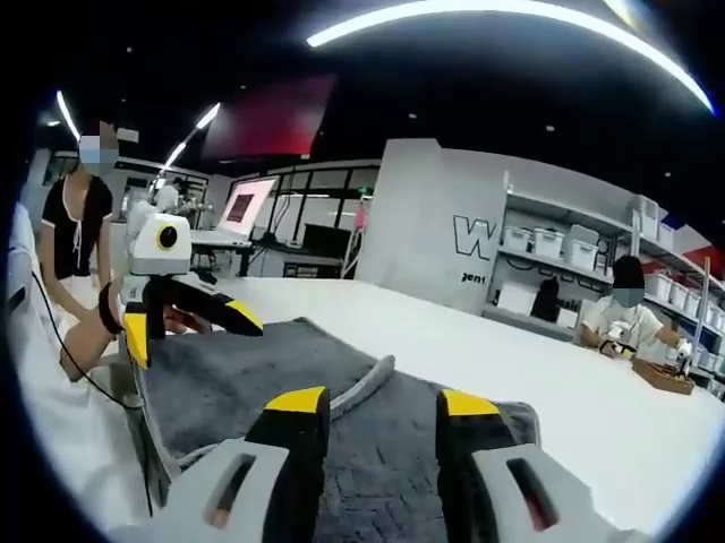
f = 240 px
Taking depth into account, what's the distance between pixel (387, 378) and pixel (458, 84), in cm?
255.4 centimeters
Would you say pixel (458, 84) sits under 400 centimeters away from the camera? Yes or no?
yes
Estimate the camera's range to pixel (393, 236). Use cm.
285.8 centimeters
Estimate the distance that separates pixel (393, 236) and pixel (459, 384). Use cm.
260.7 centimeters
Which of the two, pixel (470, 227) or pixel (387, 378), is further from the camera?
pixel (470, 227)
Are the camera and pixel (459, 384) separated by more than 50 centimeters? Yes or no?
no
